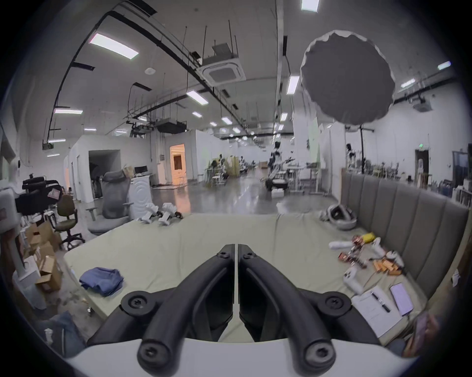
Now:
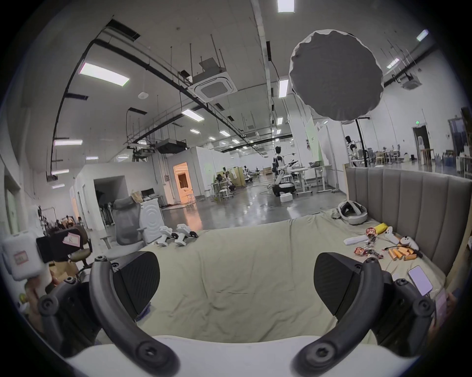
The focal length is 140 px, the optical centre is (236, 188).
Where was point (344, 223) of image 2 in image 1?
[331, 226]
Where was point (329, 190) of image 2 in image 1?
[321, 193]
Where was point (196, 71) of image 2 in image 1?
[207, 53]
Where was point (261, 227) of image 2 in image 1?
[248, 217]
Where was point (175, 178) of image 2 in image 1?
[170, 159]
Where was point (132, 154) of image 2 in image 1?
[131, 129]
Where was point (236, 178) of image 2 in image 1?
[231, 167]
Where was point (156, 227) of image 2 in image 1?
[144, 205]
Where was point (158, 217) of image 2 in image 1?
[147, 194]
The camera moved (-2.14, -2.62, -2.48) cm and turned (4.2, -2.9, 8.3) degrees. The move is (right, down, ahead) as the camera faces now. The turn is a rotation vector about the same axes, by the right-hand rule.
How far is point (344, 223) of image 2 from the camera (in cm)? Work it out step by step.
Match in image 1: (331, 226)
Lens distortion: too large to triangulate
Depth by eye ≈ 76.5 cm
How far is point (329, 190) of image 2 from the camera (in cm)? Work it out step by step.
Match in image 1: (321, 193)
Lens distortion: too large to triangulate
Depth by eye ≈ 334.3 cm
